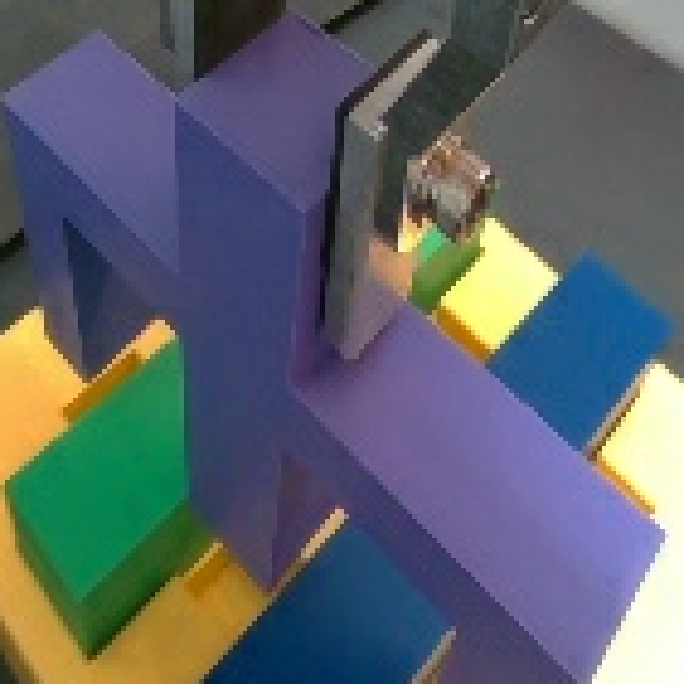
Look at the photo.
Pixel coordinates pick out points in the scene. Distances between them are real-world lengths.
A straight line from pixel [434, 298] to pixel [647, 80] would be 28.2 cm long.
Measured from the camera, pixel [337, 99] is 13.5 cm away.
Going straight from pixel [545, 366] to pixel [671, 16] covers 19.7 cm.
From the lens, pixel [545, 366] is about 26.2 cm away.
